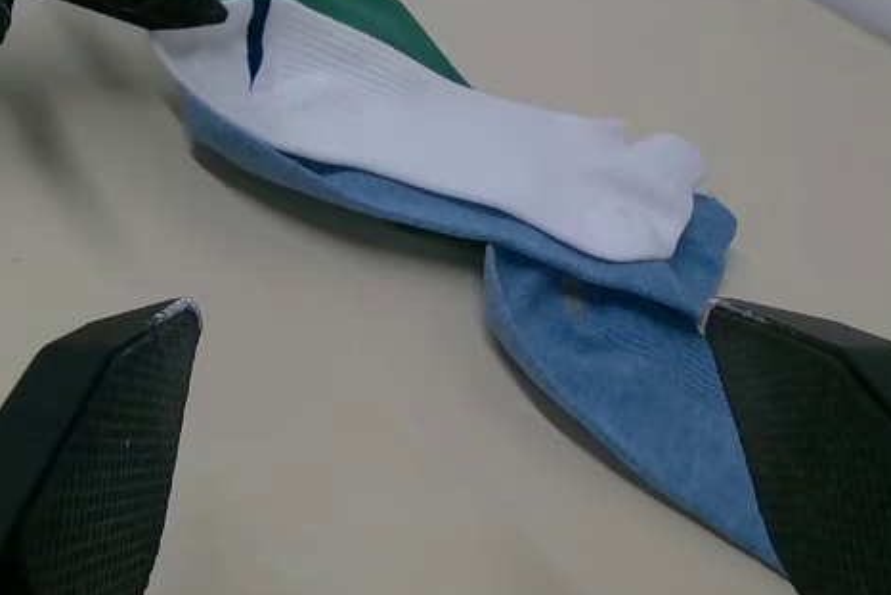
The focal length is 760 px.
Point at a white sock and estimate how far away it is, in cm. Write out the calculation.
Position in the image: (337, 96)
Endpoints: (165, 32), (690, 218)
Span in the image = √((690 − 165)² + (218 − 32)²) = 557 px
Physical span ≈ 21.6 cm
Distance from the camera = focal length × physical span / span in the image = 760 × 21.6 / 557 = 29.5 cm
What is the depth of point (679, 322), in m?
0.270
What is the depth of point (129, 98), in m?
0.296
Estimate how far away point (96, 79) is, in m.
0.300
